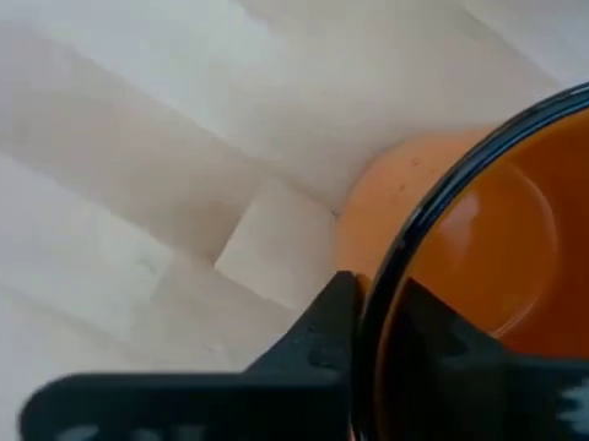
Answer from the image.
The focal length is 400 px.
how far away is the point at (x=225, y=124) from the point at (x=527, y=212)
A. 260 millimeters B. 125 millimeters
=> B
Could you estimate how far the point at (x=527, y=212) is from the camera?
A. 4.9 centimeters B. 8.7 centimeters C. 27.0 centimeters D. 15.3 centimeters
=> D
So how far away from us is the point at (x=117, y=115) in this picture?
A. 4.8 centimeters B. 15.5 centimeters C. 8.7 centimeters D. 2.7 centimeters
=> B
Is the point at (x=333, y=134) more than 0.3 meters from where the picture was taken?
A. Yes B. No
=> B
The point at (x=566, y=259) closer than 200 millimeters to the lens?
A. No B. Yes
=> B
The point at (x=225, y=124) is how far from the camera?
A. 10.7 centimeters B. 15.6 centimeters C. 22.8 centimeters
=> B
